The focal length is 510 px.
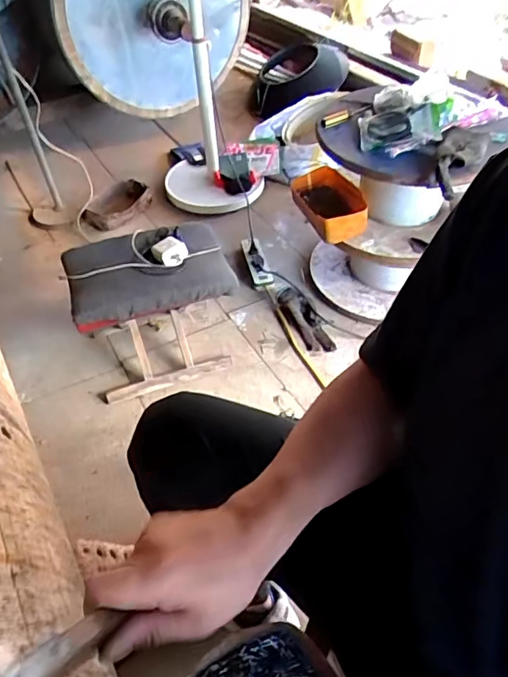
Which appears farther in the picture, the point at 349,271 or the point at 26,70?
the point at 26,70

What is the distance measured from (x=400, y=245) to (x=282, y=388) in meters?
0.412

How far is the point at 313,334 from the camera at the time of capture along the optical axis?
126.9 centimetres

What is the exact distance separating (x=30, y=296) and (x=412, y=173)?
3.314ft

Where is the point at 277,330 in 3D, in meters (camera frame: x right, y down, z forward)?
(0.060, -0.021, 1.286)

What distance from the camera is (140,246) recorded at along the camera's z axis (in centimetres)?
107.0

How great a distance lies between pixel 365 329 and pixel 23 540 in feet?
3.211

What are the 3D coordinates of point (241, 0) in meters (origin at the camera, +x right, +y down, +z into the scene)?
(-0.044, -1.158, 1.756)

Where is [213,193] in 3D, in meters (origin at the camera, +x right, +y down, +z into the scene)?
(-0.128, -0.454, 1.604)

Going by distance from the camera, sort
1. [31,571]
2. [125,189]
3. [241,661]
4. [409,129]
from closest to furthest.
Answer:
1. [31,571]
2. [241,661]
3. [409,129]
4. [125,189]

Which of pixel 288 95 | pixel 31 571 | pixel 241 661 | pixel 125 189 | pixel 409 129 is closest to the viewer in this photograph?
pixel 31 571

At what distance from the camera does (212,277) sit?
1045 millimetres

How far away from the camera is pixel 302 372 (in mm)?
1185

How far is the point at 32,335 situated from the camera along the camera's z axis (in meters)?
1.292

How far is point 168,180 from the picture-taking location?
5.348 ft

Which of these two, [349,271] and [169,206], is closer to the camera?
[349,271]

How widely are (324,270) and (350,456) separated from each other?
1.002m

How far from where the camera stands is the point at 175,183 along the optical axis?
160.6 cm

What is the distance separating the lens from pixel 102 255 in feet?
3.602

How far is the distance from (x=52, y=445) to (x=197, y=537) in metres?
0.872

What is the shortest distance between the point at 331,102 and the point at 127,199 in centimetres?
79.7

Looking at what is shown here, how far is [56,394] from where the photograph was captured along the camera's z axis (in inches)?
46.43

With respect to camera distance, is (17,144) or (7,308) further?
(17,144)
